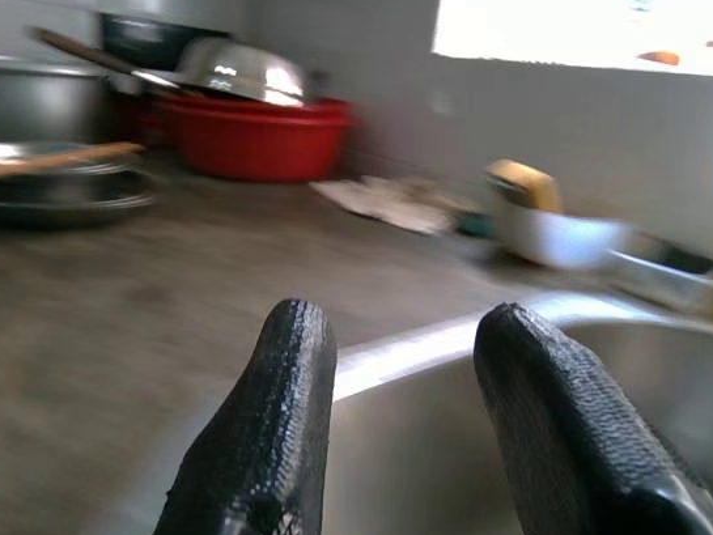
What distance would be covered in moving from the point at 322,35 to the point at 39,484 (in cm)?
84.2

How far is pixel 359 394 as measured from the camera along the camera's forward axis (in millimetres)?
278

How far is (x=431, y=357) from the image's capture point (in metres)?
0.31

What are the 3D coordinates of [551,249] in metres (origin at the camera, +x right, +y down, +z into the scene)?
(0.174, -0.016, 0.473)

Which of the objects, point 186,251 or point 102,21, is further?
point 102,21

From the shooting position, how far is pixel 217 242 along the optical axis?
1.524 feet

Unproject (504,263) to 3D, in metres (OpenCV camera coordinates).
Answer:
(0.138, -0.003, 0.495)

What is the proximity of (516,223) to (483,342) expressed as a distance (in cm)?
41.0

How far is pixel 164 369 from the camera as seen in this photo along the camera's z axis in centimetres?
26.6

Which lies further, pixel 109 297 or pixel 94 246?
pixel 94 246

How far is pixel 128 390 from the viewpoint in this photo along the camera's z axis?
24.6 centimetres

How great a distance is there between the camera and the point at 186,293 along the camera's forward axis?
1.172 feet

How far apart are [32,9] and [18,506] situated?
99.5 centimetres

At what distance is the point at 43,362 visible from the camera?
26.0cm

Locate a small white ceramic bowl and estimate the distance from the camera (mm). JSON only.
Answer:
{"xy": [554, 234], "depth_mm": 465}

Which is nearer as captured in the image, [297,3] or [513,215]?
[513,215]

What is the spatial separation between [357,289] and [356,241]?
12.0cm

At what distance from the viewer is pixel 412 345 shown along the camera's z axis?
12.62 inches
